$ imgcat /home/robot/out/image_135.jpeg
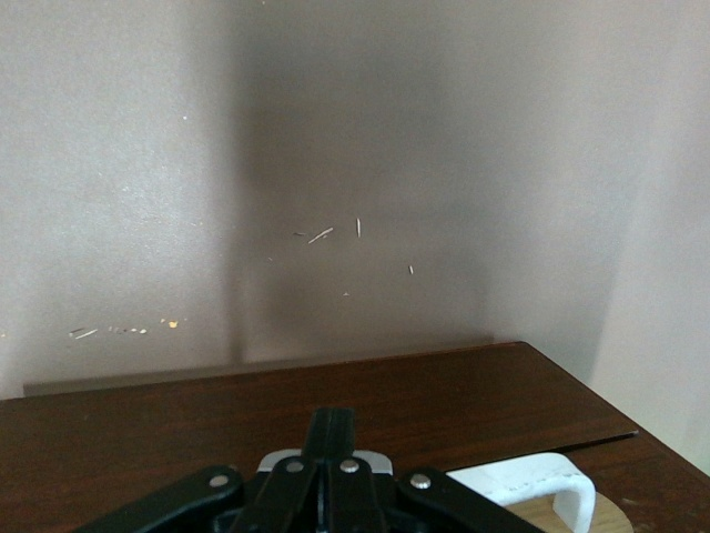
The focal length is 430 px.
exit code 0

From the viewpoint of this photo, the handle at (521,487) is 14.9 cm away.
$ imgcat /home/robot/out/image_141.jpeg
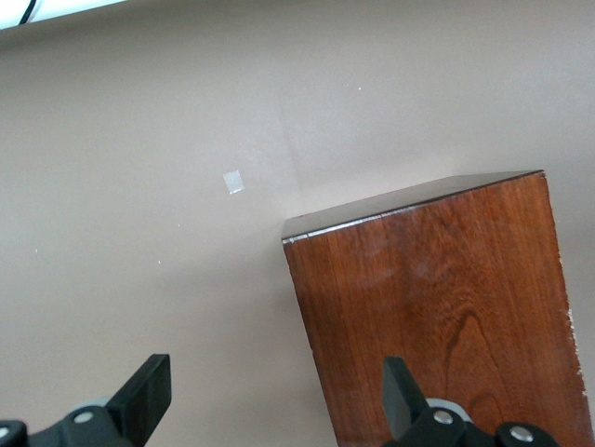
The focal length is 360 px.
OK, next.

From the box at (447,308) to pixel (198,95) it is 43.2 cm.
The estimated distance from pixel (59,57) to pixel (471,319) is 63.0 cm.
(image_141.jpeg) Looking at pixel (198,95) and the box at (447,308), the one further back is pixel (198,95).
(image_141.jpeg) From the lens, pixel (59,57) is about 51.0 cm away.
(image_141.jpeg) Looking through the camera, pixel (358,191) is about 54.0 cm away.
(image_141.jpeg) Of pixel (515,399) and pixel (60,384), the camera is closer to pixel (515,399).
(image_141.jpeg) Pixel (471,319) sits 34.7 cm from the camera.
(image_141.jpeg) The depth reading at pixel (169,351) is 55.8 cm.
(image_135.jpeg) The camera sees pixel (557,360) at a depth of 35.2 cm.
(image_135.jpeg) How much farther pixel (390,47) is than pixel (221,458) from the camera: 4.4 cm.
